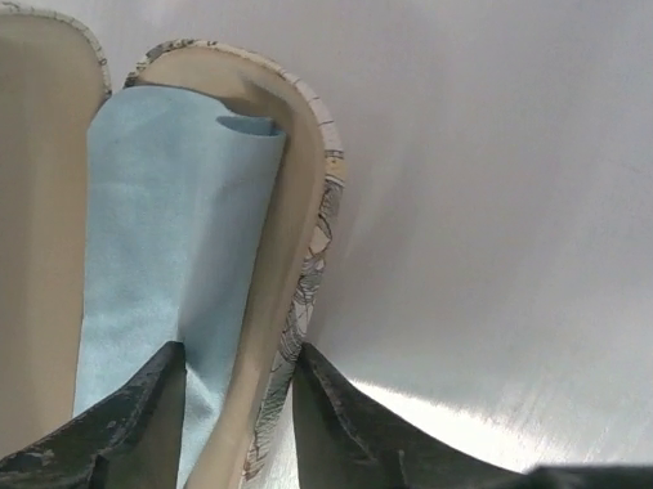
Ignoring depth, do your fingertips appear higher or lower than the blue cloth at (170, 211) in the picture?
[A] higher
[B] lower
B
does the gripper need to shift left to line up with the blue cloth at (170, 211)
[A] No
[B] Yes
B
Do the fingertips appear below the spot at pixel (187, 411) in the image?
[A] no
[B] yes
A
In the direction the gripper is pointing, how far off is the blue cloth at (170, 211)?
1.0 cm
